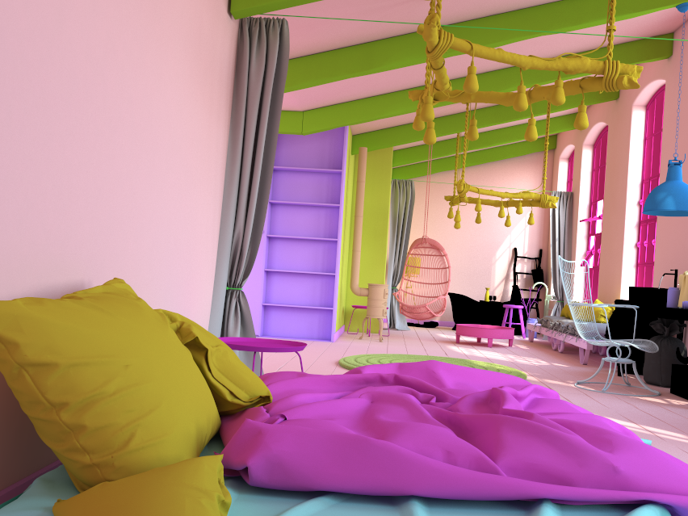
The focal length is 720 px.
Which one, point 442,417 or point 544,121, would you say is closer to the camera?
point 442,417

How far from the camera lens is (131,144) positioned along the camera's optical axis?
3335 millimetres

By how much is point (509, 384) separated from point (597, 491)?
1.47 m

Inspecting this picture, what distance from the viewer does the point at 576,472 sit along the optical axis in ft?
7.18

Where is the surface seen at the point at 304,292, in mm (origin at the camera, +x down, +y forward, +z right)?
(485, 9981, -557)

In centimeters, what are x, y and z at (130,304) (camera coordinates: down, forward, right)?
(16, 244, -73)

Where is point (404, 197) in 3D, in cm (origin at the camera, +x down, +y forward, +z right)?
(-112, 1325, 111)

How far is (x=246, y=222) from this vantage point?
17.0 ft

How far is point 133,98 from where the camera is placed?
3332mm

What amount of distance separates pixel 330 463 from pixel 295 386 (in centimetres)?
99

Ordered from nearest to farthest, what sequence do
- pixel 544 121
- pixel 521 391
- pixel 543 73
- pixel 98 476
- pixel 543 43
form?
pixel 98 476 → pixel 521 391 → pixel 543 43 → pixel 543 73 → pixel 544 121

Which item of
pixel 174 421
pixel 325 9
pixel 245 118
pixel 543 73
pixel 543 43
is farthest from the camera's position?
pixel 543 73

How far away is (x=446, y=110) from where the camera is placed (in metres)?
10.6

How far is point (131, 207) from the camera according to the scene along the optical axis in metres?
3.38

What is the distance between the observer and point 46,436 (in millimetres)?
2020

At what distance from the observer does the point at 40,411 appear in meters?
1.97

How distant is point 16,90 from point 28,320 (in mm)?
813

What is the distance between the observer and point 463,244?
15040 millimetres

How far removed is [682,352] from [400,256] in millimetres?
6575

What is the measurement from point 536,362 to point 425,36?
17.6 feet

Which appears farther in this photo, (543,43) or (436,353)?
(436,353)

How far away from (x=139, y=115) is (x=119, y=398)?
179cm

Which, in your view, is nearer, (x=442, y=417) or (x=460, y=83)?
(x=442, y=417)
